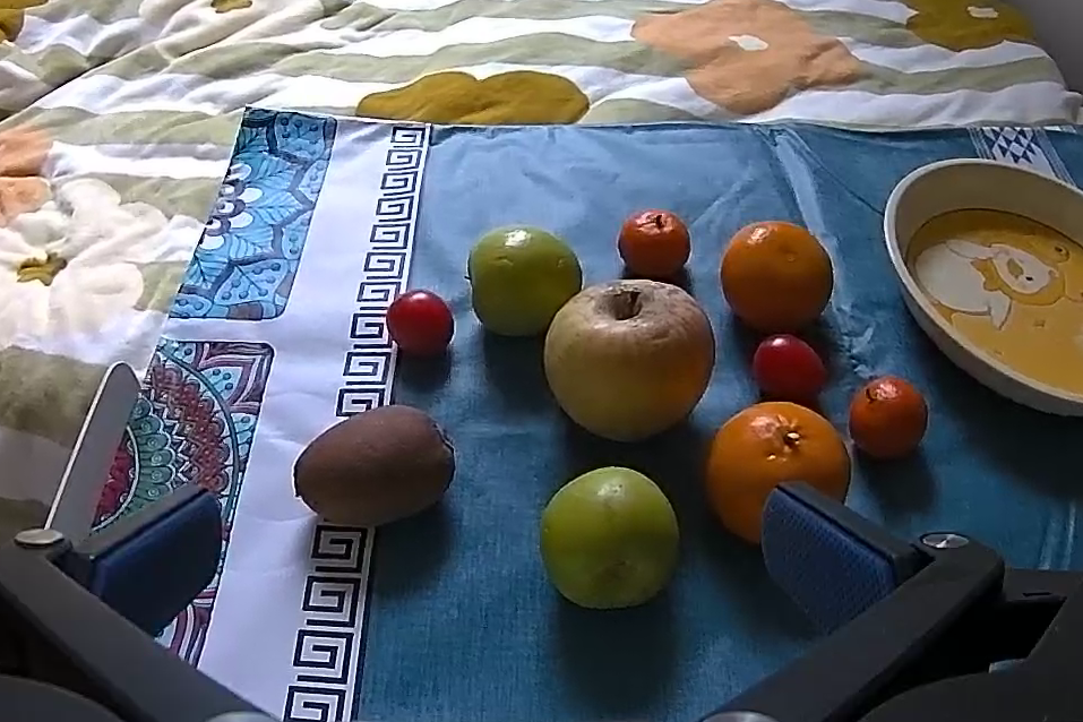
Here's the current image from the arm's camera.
1. If you measured straight from the green fruit at (609, 544) to the flowered quilt at (18, 115) with a ruler, what would you get in mm?
Measured in 3D, the distance from the green fruit at (609, 544) to the flowered quilt at (18, 115) is 1017 millimeters.
2. How wide does the hand have to open to take the green fruit at (609, 544) in mm?
A grasp on the green fruit at (609, 544) requires a jaw opening of about 51 millimeters.
3. Give me the range from the camera to the green fruit at (609, 544). In mm, please.
The distance from the camera to the green fruit at (609, 544) is 292 millimeters.
4. Along the viewing direction, how far away is the flowered quilt in mm?
The estimated depth of the flowered quilt from the camera is 980 millimeters.
